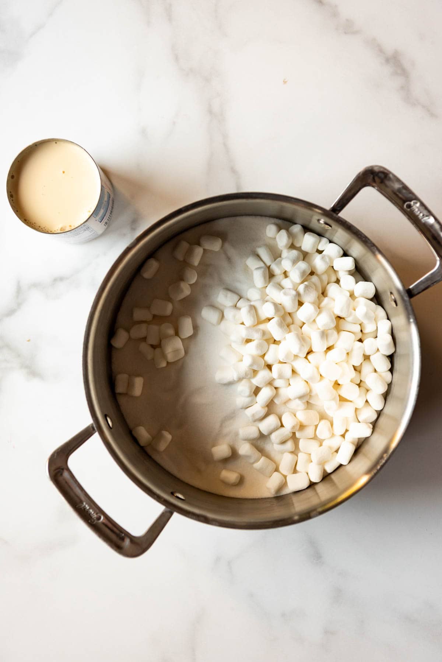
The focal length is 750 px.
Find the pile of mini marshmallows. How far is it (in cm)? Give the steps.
Position in the image: (303, 358)
Edges: (301, 489), (303, 229)
Apparent size = √((303 − 301)² + (489 − 229)²) = 260 px
Actual size ≈ 22.4 cm
Distance = focal length × actual size / apparent size = 750 × 22.4 / 260 = 64.6 cm
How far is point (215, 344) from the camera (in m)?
0.664
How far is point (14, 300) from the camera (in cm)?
68.1
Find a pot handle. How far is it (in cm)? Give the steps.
Position in the image: (93, 509)
Edges: (52, 453), (143, 553)
Apparent size = √((143 − 52)² + (553 − 453)²) = 135 px
Actual size ≈ 10.4 cm
Distance = focal length × actual size / apparent size = 750 × 10.4 / 135 = 57.8 cm
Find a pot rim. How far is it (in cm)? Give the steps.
Position in the image: (183, 504)
Edges: (151, 496), (350, 224)
Apparent size = √((350 − 151)² + (496 − 224)²) = 337 px
Actual size ≈ 26.4 cm
Distance = focal length × actual size / apparent size = 750 × 26.4 / 337 = 58.8 cm
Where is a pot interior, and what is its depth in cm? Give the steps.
Position in the image: (255, 506)
Edges: (107, 445), (403, 288)
Apparent size = √((403 − 107)² + (445 − 288)²) = 335 px
Actual size ≈ 27.3 cm
Distance = focal length × actual size / apparent size = 750 × 27.3 / 335 = 61.1 cm
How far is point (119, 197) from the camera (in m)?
0.675
